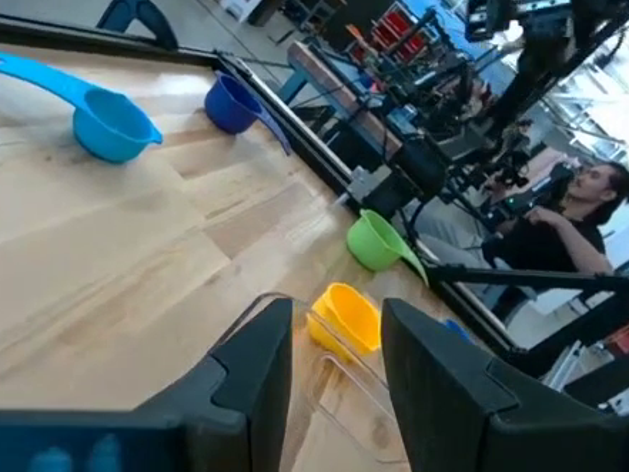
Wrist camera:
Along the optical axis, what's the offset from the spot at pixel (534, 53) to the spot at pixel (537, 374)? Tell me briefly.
The spot at pixel (537, 374) sits 14.6 cm further back.
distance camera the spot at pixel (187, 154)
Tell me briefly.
Somewhere near 49.4 cm.
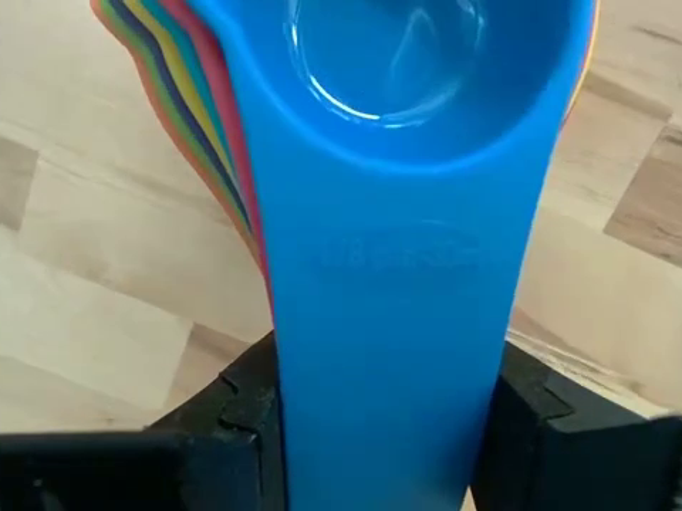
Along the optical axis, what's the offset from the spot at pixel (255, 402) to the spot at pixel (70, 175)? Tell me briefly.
The spot at pixel (70, 175) sits 9.2 cm further back.
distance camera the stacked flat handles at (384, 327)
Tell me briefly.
Somewhere near 7.0 cm.
